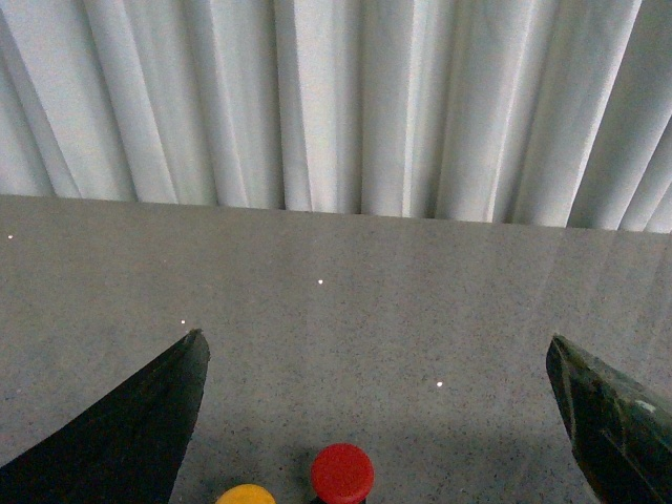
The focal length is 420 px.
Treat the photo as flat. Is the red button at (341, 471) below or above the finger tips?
Below.
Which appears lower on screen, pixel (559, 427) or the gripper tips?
Pixel (559, 427).
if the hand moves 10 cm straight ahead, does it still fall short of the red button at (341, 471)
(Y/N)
N.
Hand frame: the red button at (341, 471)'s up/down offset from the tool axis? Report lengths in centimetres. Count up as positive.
-16.2
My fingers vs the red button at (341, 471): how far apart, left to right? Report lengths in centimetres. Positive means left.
0.5
